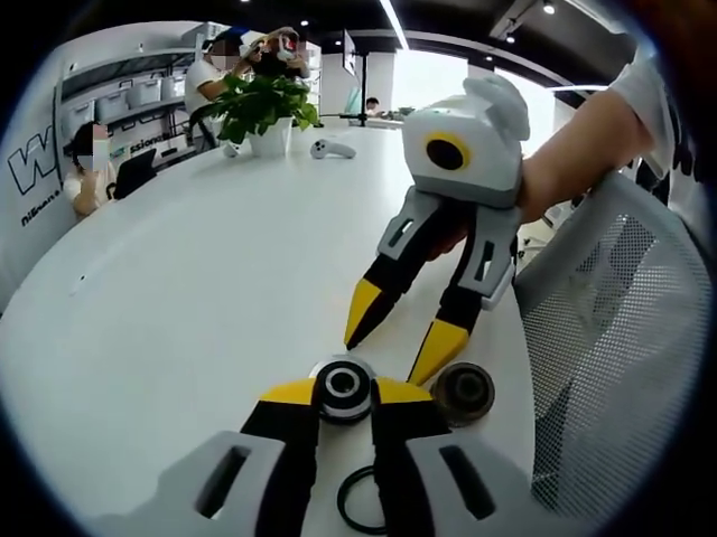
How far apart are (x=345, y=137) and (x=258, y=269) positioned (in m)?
1.056

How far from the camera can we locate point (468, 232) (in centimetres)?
14.1

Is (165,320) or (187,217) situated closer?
(165,320)

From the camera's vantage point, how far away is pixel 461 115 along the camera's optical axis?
0.097 m

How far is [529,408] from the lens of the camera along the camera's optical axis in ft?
0.391

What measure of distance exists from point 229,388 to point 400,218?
0.175 meters

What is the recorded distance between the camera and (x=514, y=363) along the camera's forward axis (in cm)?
15.2

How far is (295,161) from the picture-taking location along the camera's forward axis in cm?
59.9

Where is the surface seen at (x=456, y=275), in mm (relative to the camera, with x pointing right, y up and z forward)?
(61, -1, 135)

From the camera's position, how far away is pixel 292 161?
60.5 centimetres

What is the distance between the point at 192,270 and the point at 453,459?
28.5 cm

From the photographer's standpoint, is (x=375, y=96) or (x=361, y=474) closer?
(x=361, y=474)

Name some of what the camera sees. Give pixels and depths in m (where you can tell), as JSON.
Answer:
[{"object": "mesh chair", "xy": [605, 324]}, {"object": "wheel", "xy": [344, 386], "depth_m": 0.124}]

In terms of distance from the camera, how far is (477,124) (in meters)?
0.095

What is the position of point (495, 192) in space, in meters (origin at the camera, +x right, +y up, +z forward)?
(0.084, 0.049, 0.120)

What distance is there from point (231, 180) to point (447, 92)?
5.199m

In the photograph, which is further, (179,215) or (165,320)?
(179,215)

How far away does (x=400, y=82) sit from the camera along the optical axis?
3.708 meters
